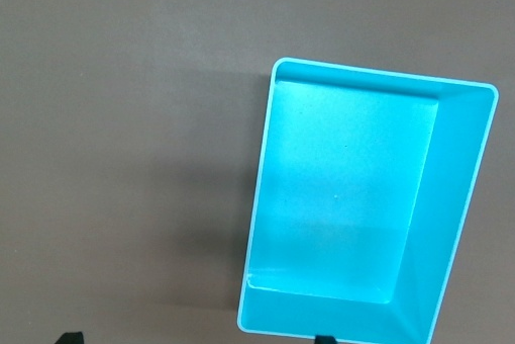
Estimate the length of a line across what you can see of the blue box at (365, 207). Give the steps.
Actual size ≈ 25.1 cm
Endpoints: (256, 192), (464, 221)
Apparent size = √((464 - 256)² + (221 - 192)²) = 210 px
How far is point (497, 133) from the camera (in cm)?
51.2
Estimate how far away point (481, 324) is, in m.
0.579
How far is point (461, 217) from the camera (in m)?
0.437
